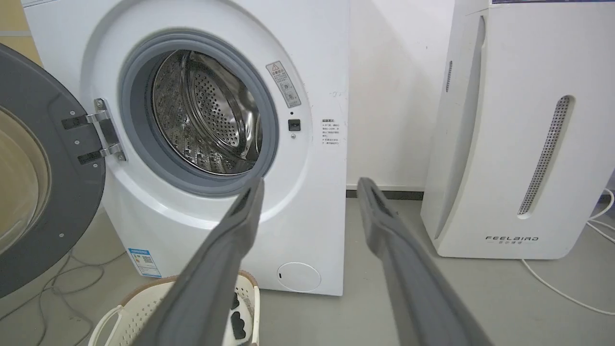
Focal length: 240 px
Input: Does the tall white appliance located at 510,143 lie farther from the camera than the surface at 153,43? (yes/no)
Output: yes
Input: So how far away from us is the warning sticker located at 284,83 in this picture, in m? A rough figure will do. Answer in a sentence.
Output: From the lens, the warning sticker located at 284,83 is about 0.41 meters away.
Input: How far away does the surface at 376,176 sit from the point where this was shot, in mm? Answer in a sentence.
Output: The surface at 376,176 sits 978 millimeters from the camera.
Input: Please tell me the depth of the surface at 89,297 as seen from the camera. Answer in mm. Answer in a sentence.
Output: The depth of the surface at 89,297 is 673 millimeters.
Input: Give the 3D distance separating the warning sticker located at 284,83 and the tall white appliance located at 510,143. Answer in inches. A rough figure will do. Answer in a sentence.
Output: The distance from the warning sticker located at 284,83 to the tall white appliance located at 510,143 is 20 inches.
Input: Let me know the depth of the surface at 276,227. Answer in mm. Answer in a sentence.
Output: The camera sees the surface at 276,227 at a depth of 528 millimeters.
